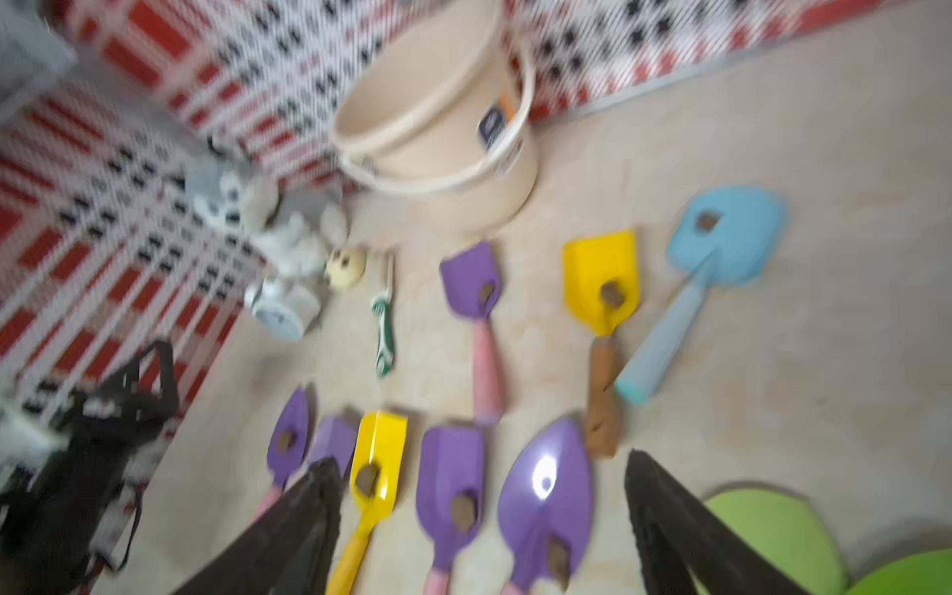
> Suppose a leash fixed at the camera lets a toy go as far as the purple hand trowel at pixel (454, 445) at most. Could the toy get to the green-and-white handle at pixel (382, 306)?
no
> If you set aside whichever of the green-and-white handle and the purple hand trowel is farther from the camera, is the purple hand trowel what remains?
yes
